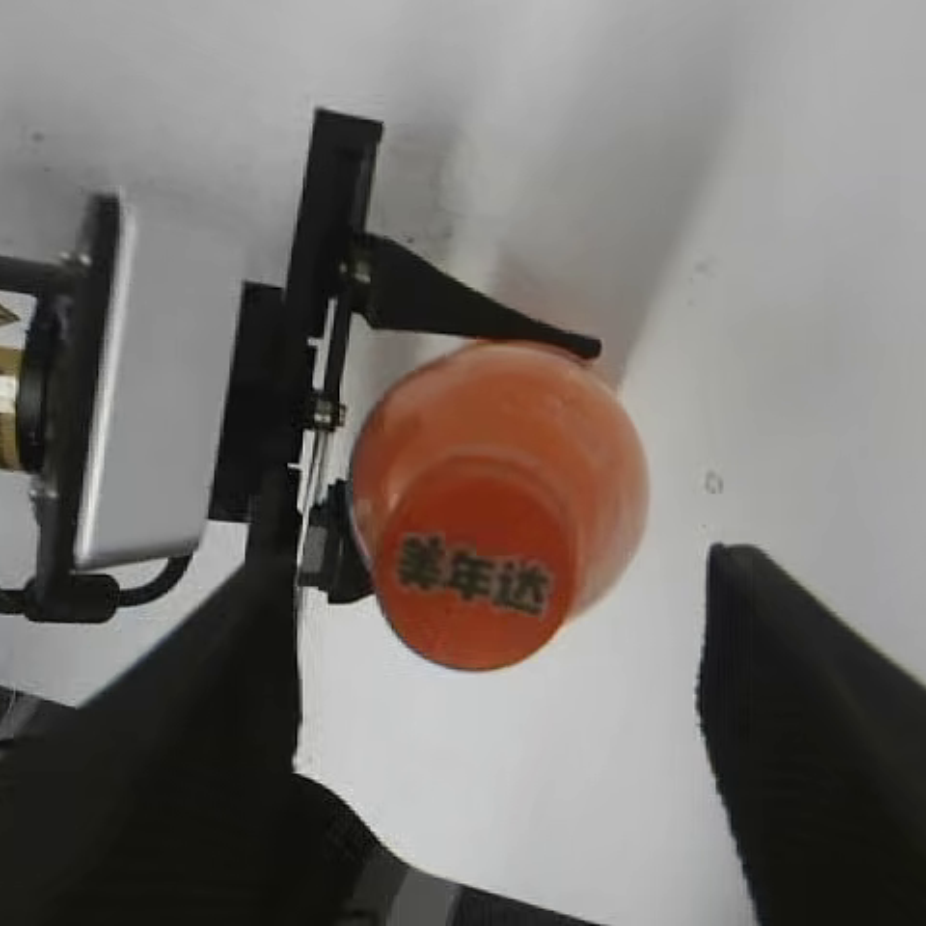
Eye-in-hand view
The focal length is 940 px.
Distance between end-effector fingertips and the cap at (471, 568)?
0.3 in

